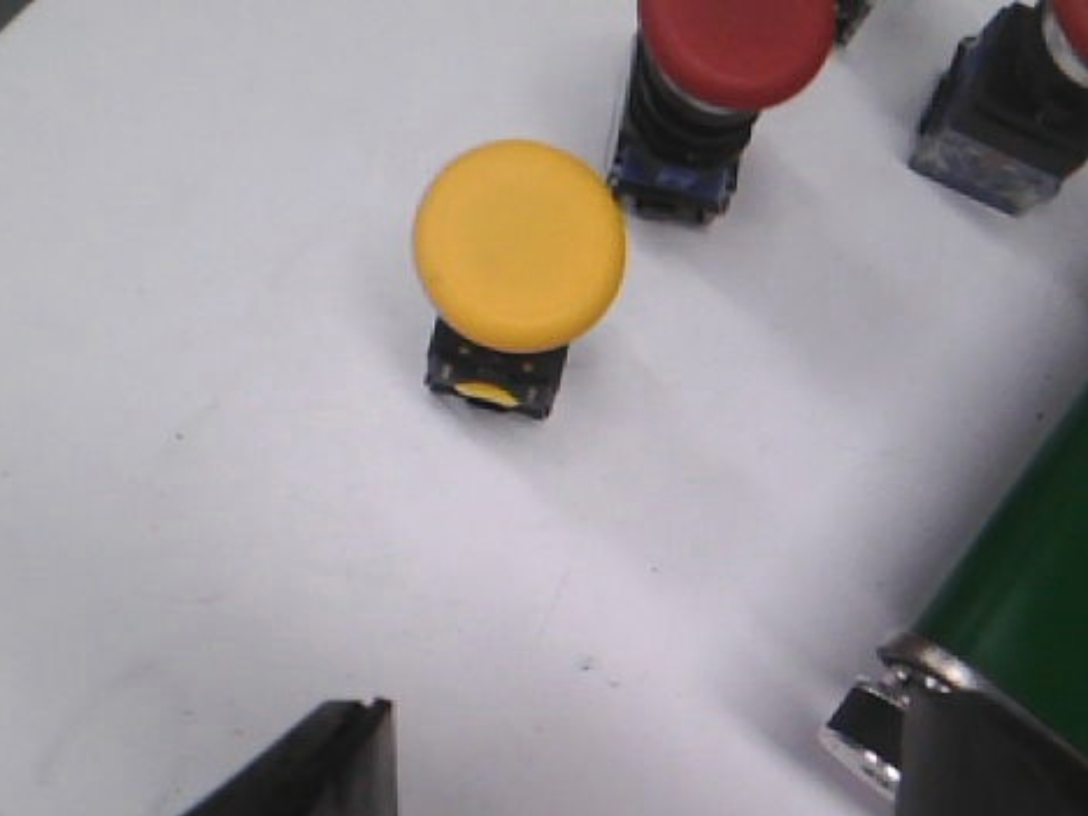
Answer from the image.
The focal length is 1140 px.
[request] Seen from the camera, does reaching the yellow button at (517, 238) from its right put the hand between the red button at (740, 56) and the yellow button at (517, 238)? Format: JSON
[reply] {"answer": "yes"}
[request] Which side of the yellow button at (517, 238), right or left from the camera's view, is nearer to the red button at (740, 56) for a hand to reach in? Format: JSON
[reply] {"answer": "right"}
[request] In OpenGL-style texture coordinates with v = 0 at the bottom of the image, which has the smaller v, the red button at (740, 56) or the yellow button at (517, 238)? Format: JSON
[reply] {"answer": "the yellow button"}
